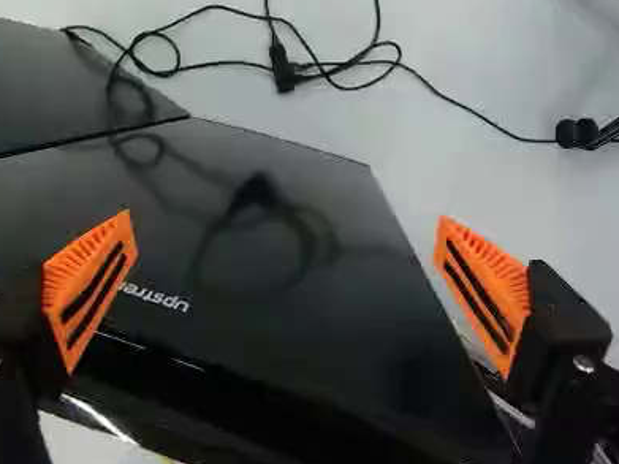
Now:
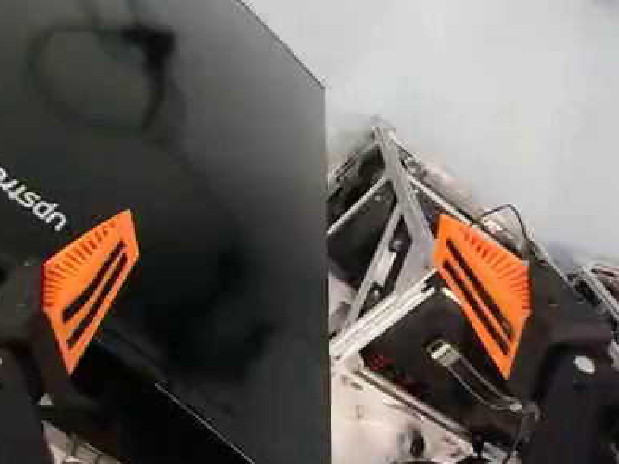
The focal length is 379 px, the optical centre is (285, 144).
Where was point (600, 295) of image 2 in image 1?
out of view
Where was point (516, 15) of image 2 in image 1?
[494, 171]
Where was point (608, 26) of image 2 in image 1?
[580, 177]
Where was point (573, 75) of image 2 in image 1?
[558, 221]
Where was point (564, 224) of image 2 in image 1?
hidden
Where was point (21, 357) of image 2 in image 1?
on the gripper
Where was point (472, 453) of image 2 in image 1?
out of view
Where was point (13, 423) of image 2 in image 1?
on the gripper
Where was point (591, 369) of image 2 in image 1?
on the gripper
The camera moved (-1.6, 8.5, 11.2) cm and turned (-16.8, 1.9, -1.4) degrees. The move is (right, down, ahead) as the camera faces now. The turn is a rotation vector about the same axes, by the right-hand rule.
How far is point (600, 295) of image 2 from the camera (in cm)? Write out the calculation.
In image 1: out of view, so can't triangulate
Depth ≈ 86.9 cm
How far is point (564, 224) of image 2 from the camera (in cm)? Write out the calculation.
In image 1: hidden, so can't triangulate
Depth ≈ 101.5 cm
